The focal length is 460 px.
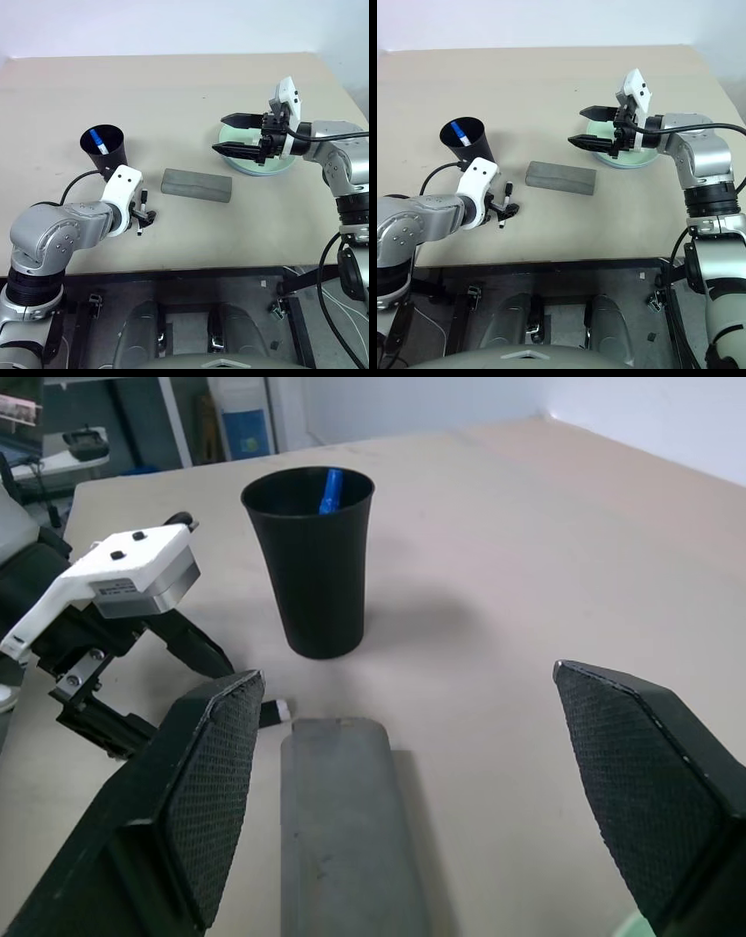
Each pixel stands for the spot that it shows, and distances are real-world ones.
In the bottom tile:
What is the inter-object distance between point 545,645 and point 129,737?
274mm

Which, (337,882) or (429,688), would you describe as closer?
(337,882)

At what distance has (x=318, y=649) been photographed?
32.6 cm

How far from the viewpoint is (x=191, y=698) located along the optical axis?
0.08 m

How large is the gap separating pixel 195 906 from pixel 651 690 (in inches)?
3.12

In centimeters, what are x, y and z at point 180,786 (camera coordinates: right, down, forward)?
(-2.5, 1.8, 6.2)

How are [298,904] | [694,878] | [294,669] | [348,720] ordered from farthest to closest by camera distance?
[294,669]
[348,720]
[298,904]
[694,878]

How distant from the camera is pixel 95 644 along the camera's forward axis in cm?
22.7

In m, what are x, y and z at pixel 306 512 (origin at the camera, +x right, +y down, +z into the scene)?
(-0.041, -0.098, 0.315)

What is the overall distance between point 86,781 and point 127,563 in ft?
0.44

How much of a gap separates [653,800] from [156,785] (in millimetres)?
72

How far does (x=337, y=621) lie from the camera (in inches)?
12.40

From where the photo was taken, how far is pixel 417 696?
299 millimetres

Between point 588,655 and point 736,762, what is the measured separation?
27.4cm

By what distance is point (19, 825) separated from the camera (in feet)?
0.78

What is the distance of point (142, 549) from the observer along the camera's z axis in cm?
21.6

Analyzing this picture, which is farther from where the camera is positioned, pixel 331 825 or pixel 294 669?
pixel 294 669

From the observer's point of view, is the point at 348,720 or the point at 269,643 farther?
the point at 269,643

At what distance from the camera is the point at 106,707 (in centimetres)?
23.9

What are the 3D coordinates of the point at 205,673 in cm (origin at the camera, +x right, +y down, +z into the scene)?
(-10.2, 1.1, 29.1)

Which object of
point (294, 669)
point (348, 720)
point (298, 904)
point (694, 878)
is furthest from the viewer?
point (294, 669)

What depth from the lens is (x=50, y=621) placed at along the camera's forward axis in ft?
0.68

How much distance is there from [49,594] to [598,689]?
0.22m
